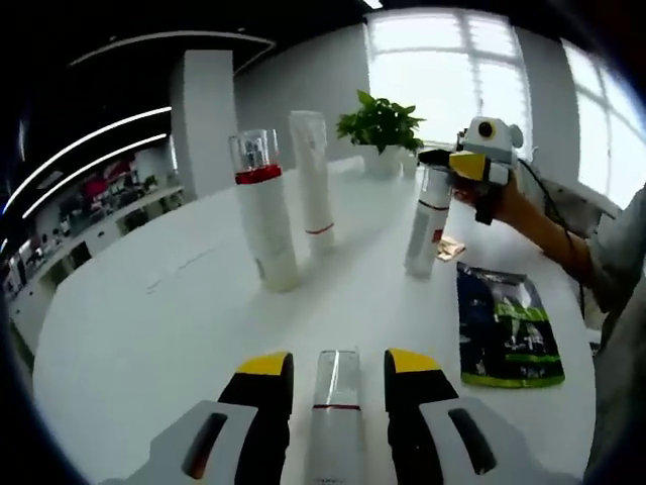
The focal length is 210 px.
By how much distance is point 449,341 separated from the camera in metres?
0.153

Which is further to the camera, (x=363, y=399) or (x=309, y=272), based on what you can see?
(x=309, y=272)

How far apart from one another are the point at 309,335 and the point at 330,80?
115.22 inches

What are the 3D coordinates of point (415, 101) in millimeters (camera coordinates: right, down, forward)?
(872, -1621, 1702)

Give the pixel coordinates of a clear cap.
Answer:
[338, 379]

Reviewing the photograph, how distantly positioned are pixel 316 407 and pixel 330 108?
288.5 centimetres

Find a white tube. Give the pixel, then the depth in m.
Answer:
(312, 182), 0.249 m

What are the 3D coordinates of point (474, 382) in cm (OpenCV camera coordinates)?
(10.6, 9.4, 11.2)

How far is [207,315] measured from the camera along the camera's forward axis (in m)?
0.198

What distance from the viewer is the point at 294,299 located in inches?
8.57

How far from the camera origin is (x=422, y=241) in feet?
0.692

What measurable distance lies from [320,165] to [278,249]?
12.0cm

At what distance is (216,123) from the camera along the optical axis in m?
2.056

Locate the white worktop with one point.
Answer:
(182, 323)

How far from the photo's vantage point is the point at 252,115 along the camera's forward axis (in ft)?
9.532

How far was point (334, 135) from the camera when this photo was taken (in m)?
2.407

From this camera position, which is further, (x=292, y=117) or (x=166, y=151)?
(x=166, y=151)

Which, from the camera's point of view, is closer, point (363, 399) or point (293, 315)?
point (363, 399)

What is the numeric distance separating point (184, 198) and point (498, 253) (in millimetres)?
3300

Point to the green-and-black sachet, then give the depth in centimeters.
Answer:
[508,328], 14.1 centimeters

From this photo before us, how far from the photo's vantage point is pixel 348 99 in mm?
2062

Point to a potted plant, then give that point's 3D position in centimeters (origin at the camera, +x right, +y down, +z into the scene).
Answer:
(381, 129), at (19.1, -49.6, 72.7)
